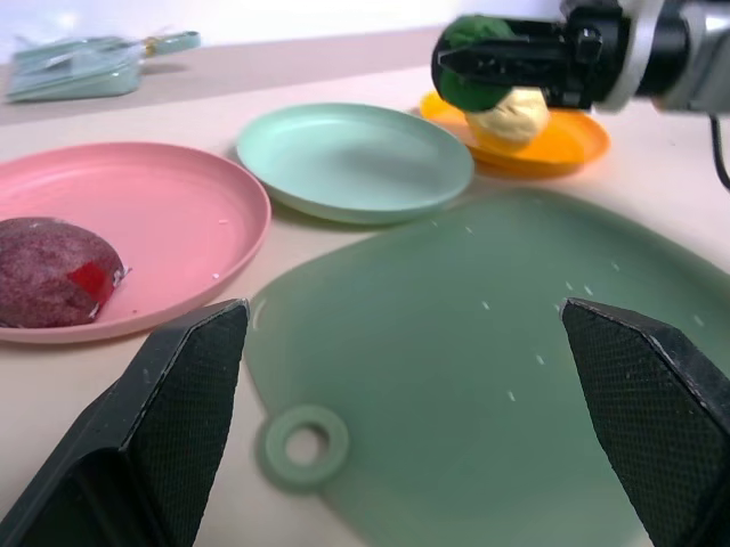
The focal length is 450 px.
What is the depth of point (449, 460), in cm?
19.0
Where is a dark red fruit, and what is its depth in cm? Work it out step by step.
Position in the image: (62, 272)
Edges: (62, 221), (62, 326)
Span in pixels = 326 - 221 = 105 px
Actual span ~ 5.0 cm
Distance from the camera = focal length * actual span / span in pixels = 450 * 5.0 / 105 = 21.4 cm
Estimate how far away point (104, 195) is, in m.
0.308
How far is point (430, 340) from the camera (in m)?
0.241
